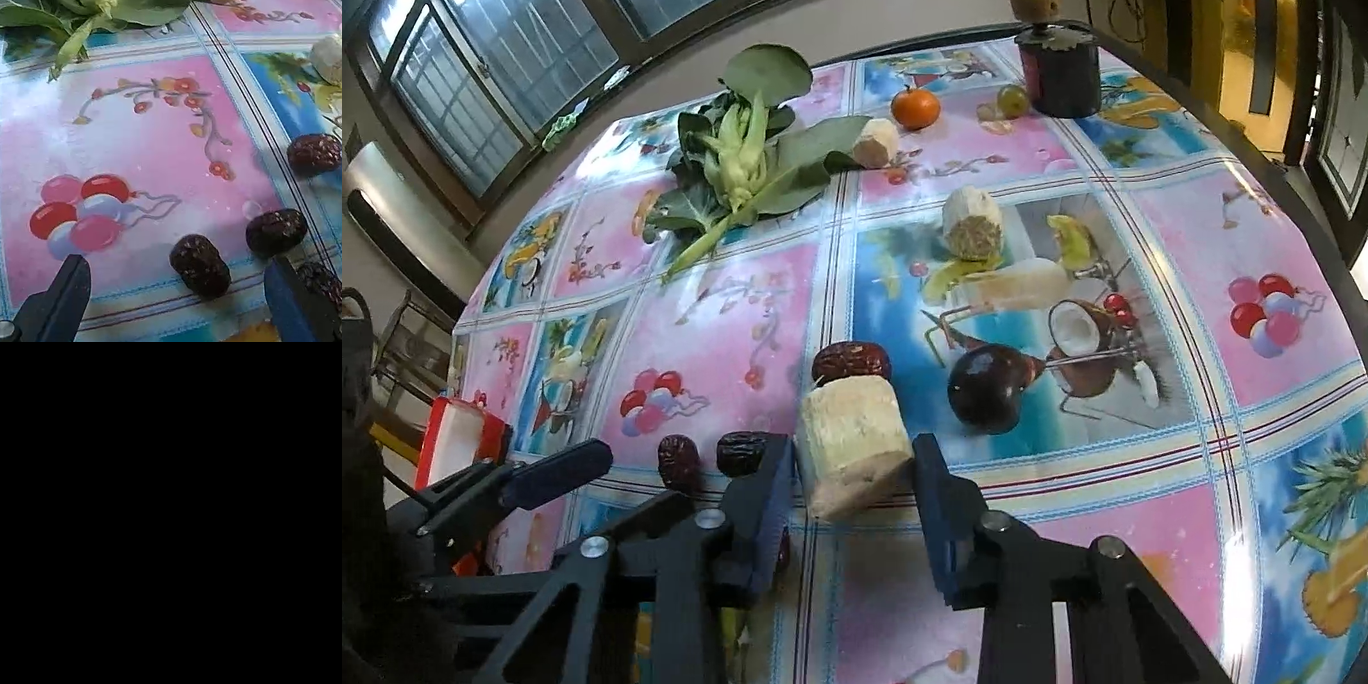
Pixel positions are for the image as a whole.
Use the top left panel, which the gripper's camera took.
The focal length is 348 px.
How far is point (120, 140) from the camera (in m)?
0.154
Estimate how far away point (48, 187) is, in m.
0.138
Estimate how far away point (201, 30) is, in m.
0.205
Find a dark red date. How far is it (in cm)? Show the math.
Position in the image: (199, 274)
Opposite edges: (181, 281), (219, 254)
Size in the image = sqrt((219 - 181)^2 + (281 - 254)^2) = 47 px
Actual size: about 1.6 cm
Distance = focal length * actual size / size in the image = 348 * 1.6 / 47 = 11.8 cm
